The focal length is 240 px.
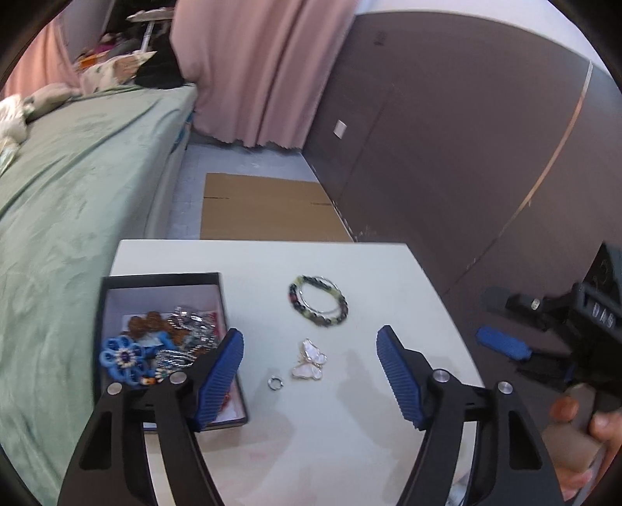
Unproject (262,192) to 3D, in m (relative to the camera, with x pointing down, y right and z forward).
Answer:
(-0.380, -0.250, 1.188)

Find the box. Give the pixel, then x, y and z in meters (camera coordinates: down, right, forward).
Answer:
[163, 280], at (0.012, -0.119, 0.166)

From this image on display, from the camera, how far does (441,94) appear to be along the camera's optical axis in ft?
1.945

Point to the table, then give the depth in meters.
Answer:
[370, 272], 0.332 meters

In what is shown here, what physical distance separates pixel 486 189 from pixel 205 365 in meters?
0.751

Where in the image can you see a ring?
[276,383]

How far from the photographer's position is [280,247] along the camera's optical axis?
310 mm

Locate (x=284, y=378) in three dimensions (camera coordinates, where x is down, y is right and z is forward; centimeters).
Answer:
(10.3, -2.4, 20.1)

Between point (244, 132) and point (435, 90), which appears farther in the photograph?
point (244, 132)

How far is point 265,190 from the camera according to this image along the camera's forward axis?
1.208 metres

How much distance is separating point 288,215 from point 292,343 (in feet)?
3.121

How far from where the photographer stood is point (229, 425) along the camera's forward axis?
0.118 metres

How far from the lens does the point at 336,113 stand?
1.213 m

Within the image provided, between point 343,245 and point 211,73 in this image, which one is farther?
point 211,73

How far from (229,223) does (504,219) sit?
1.001 metres

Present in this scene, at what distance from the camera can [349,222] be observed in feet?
3.847

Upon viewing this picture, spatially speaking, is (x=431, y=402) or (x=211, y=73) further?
(x=211, y=73)

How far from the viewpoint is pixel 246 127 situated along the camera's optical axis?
132.3 centimetres

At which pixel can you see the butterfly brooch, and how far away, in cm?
[311, 361], 22.0 cm

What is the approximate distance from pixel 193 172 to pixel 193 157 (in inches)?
7.45

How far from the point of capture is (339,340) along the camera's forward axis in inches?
9.73
